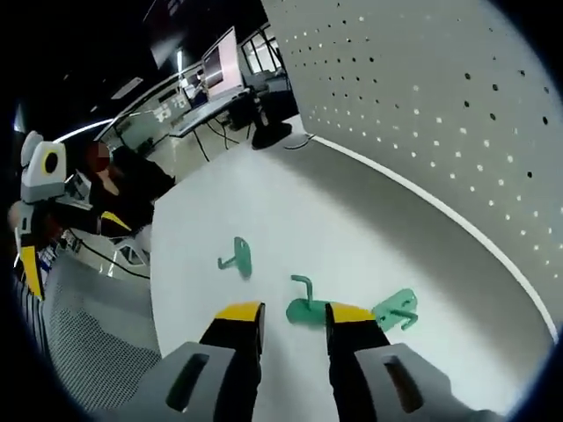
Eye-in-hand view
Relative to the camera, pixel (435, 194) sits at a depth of 0.17 meters.
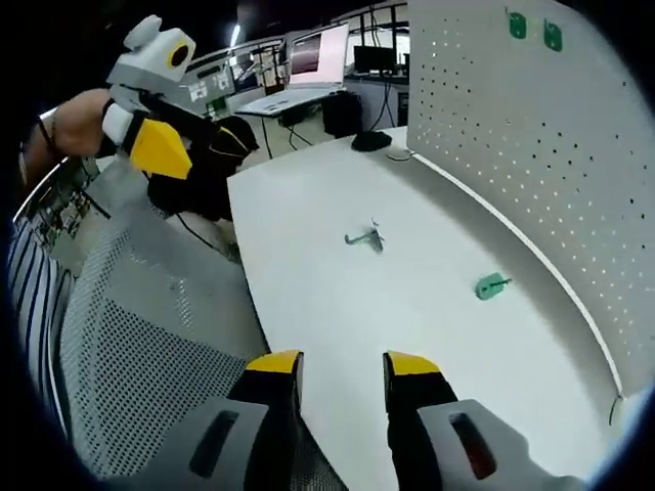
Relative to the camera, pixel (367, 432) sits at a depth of 0.14 meters.
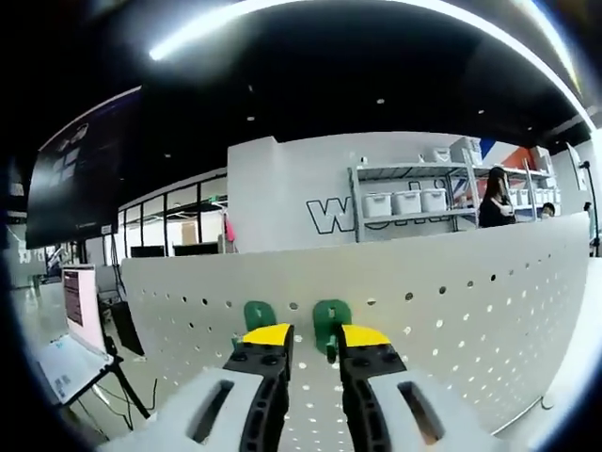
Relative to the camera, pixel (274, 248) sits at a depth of 2.64 meters.
